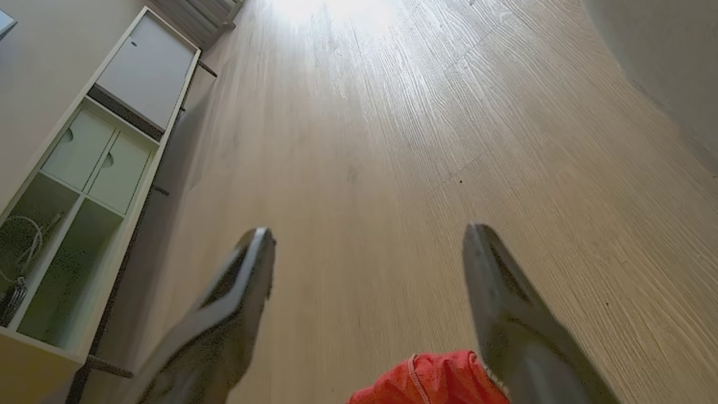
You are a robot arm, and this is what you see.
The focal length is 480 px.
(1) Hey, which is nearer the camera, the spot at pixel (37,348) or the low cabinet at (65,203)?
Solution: spot at pixel (37,348)
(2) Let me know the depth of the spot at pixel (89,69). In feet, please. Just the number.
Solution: 7.8
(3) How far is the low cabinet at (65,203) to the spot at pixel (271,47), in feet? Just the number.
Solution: 3.6
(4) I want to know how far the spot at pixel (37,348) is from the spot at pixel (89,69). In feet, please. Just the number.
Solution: 5.5
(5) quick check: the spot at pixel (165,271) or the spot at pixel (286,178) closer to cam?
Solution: spot at pixel (286,178)
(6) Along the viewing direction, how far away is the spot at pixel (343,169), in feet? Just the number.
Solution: 3.6
